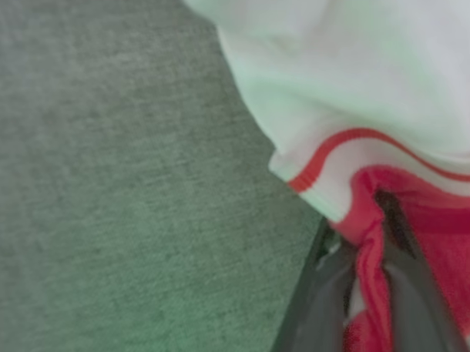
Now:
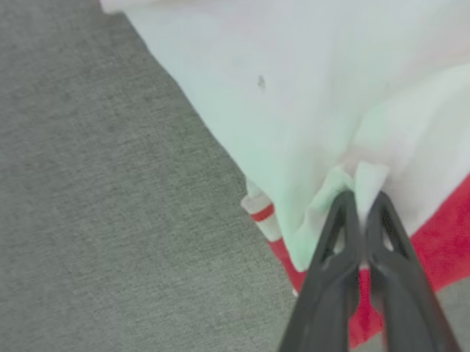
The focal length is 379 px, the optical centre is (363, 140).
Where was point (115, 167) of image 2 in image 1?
out of view
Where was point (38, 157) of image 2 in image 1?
out of view
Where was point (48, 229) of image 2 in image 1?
out of view
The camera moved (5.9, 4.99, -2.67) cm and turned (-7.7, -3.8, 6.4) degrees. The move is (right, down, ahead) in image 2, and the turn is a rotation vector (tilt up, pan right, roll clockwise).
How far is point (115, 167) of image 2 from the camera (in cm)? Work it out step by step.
Same point in image 1: out of view, so can't triangulate
Depth ~ 13.4 cm
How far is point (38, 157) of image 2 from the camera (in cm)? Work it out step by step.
Same point in image 1: out of view, so can't triangulate
Depth ~ 13.0 cm
